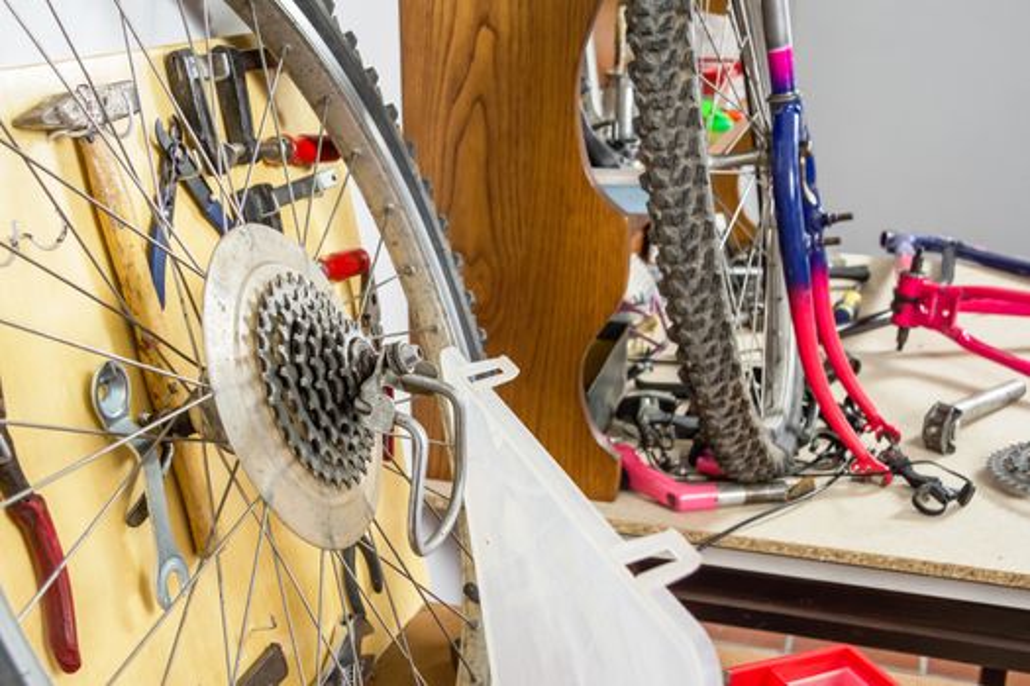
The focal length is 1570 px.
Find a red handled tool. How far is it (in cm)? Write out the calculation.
Location: (297, 151)
Edges: (259, 149), (338, 151)
Span in the image = √((338 - 259)² + (151 - 149)²) = 79 px
Actual span ≈ 5.5 cm
Depth = focal length · actual span / span in the image = 1570 · 5.5 / 79 = 109.3 cm
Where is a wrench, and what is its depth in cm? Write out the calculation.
Location: (152, 471)
Edges: (104, 363), (181, 588)
Span in the image = √((181 - 104)² + (588 - 363)²) = 238 px
Actual span ≈ 14.0 cm
Depth = focal length · actual span / span in the image = 1570 · 14.0 / 238 = 92.4 cm
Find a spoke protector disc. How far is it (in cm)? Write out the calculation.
Location: (291, 385)
Edges: (244, 228), (338, 545)
Span in the image = √((338 - 244)² + (545 - 228)²) = 331 px
Actual span ≈ 18.9 cm
Depth = focal length · actual span / span in the image = 1570 · 18.9 / 331 = 89.6 cm
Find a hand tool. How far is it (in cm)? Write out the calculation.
Location: (128, 265)
Edges: (77, 89), (203, 551)
Span in the image = √((203 - 77)² + (551 - 89)²) = 479 px
Actual span ≈ 28.4 cm
Depth = focal length · actual span / span in the image = 1570 · 28.4 / 479 = 93.1 cm
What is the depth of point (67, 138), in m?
0.905
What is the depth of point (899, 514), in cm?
137.7
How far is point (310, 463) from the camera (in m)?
0.900
